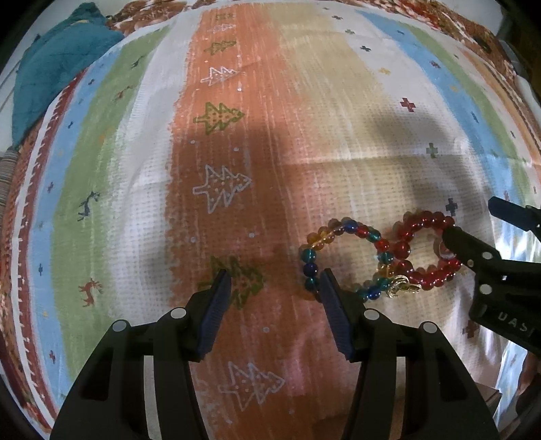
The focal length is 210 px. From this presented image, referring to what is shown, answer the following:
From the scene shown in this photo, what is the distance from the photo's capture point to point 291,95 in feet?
0.54

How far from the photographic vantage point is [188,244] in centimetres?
13.1

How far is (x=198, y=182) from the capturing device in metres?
0.14

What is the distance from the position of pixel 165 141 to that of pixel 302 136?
11.5 centimetres

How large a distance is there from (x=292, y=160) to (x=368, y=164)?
59 mm

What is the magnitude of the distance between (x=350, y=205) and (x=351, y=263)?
0.130 feet

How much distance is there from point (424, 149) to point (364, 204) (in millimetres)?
93

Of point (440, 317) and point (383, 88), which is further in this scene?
point (383, 88)

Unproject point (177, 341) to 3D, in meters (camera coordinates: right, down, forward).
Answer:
(-0.034, 0.043, 0.061)

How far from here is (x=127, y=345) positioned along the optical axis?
0.05 m

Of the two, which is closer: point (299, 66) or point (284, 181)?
point (284, 181)

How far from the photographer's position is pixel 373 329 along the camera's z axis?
2.55 inches

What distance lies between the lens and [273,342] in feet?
0.37

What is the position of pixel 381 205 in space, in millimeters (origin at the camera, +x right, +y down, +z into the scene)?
(80, -11, 136)

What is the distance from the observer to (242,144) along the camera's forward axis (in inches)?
5.95

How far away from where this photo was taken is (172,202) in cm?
13.9

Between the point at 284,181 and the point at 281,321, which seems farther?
the point at 284,181

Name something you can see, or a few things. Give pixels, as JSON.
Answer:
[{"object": "multicoloured glass-bead bracelet", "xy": [346, 259]}, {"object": "red bead bracelet", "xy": [426, 252]}]
